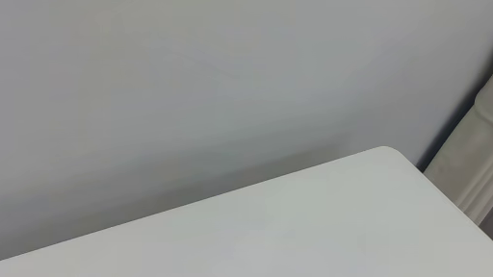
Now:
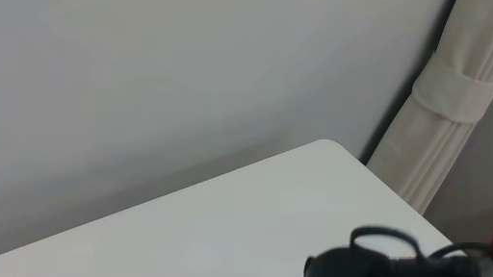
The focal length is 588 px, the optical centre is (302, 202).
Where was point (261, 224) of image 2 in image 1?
[319, 227]
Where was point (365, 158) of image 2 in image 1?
[422, 167]
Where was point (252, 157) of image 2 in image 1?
[311, 161]
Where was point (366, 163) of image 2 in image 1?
[422, 172]
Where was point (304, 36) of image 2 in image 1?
[371, 44]
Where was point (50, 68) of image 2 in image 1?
[132, 67]
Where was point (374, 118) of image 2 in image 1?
[433, 128]
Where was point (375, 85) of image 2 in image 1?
[437, 95]
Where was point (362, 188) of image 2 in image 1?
[420, 197]
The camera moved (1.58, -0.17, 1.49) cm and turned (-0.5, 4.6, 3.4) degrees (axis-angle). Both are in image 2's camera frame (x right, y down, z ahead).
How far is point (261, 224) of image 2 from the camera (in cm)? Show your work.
Same point in image 1: (319, 227)
Lens distortion: small
Without the rotation = (319, 227) rotated by (0.5, -4.6, -3.4) degrees = (273, 222)
Disparity in x = 273 − 261 = 12 px
Pixels from centre = 273 − 302 = -29 px
Depth = (focal length × move right − pixels from centre × move ahead) ÷ disparity = (588 × 1.58 − (-29) × 1.49) ÷ 12 = (929.04 − (-43.21)) ÷ 12 = 972.25 ÷ 12 = 81.0 cm
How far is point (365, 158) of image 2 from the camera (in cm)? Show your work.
Same point in image 1: (422, 167)
Lens distortion: small
Without the rotation = (422, 167) rotated by (0.5, -4.6, -3.4) degrees = (371, 157)
Disparity in x = 371 − 365 = 6 px, too small to triangulate
Depth by eye ≈ 150.0 cm
